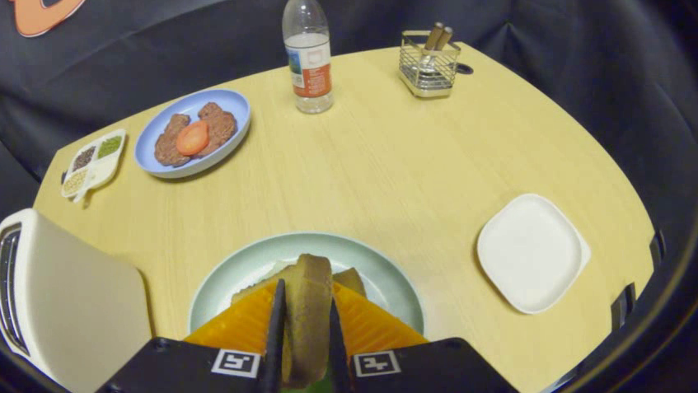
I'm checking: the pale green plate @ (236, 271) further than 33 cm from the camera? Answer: nope
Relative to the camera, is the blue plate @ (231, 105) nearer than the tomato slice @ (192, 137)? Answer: nope
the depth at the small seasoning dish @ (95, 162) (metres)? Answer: Roughly 0.318 m.
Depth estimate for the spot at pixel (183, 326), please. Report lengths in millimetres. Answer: Roughly 203 mm from the viewpoint.
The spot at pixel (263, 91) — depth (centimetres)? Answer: Close to 45.3 cm.
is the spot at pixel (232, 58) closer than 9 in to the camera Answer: nope
